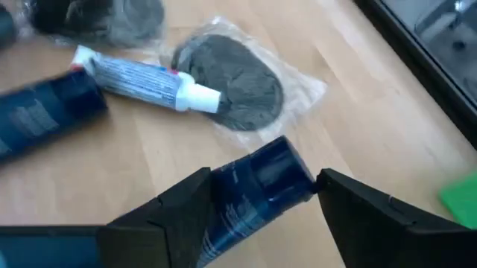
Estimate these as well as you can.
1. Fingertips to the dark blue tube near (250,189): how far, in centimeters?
1.5 cm
